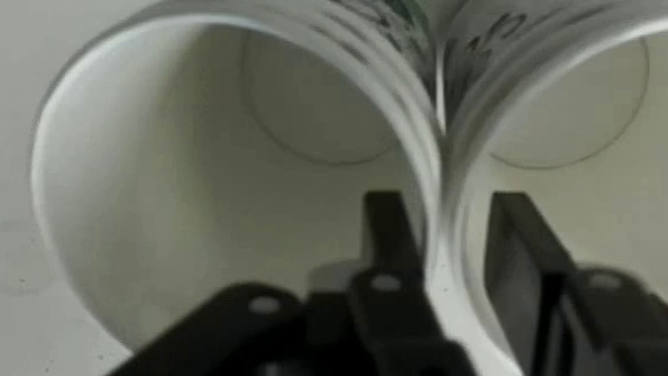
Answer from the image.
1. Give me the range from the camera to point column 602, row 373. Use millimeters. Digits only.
108
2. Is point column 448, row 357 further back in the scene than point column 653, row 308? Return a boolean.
False
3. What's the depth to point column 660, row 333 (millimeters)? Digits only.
116
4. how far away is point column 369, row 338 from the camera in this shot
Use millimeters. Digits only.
109
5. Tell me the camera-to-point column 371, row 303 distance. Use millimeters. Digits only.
123
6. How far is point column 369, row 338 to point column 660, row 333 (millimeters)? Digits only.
40
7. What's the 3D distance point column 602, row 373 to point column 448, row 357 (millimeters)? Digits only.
21
